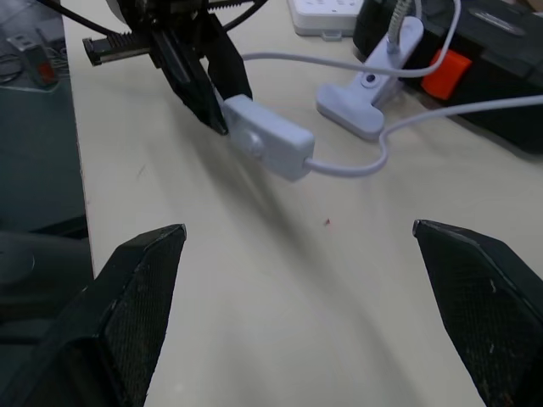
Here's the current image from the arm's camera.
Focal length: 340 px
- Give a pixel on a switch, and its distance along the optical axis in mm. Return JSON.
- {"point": [267, 146], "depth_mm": 173}
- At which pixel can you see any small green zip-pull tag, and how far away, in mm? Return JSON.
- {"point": null, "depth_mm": null}
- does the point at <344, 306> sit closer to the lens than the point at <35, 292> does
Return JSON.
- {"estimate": true}
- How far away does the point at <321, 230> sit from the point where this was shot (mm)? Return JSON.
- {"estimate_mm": 249}
